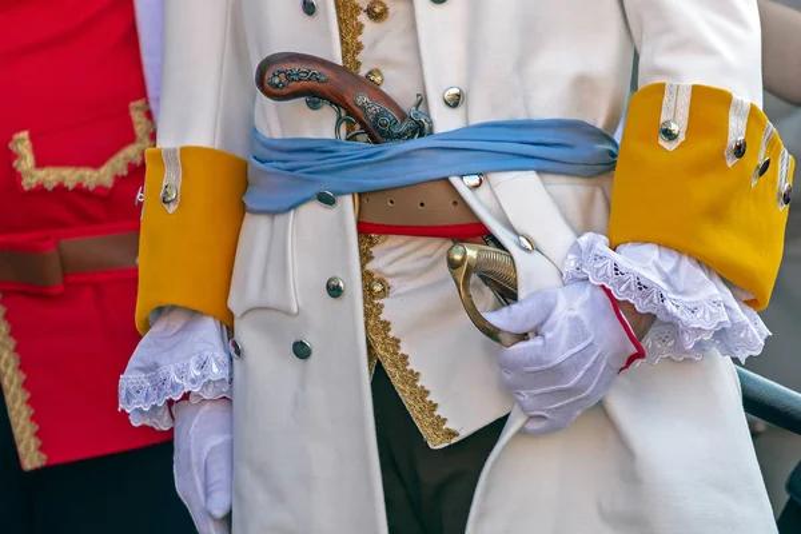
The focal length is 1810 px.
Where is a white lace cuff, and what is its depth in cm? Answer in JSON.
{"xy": [670, 298], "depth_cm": 158.5}
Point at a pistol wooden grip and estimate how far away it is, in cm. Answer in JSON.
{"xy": [321, 84], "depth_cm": 174.0}
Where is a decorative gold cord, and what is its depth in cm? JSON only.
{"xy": [394, 353], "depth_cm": 173.8}
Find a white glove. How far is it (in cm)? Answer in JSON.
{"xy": [564, 353], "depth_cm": 158.1}
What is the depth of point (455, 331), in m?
1.731
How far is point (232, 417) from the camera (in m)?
1.859
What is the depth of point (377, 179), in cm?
172.0
